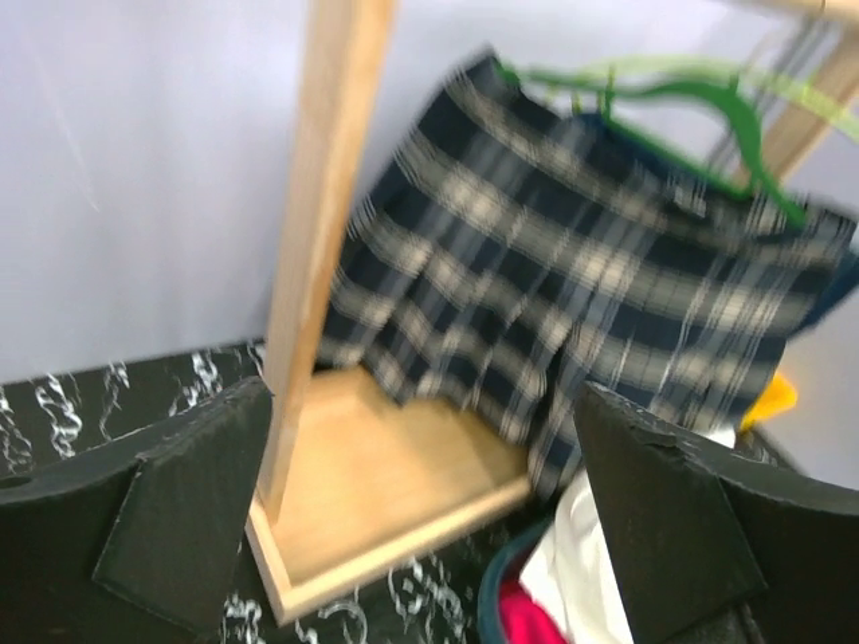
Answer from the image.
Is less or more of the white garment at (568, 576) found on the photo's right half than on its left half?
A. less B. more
B
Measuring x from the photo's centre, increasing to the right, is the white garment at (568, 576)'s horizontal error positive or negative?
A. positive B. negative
A
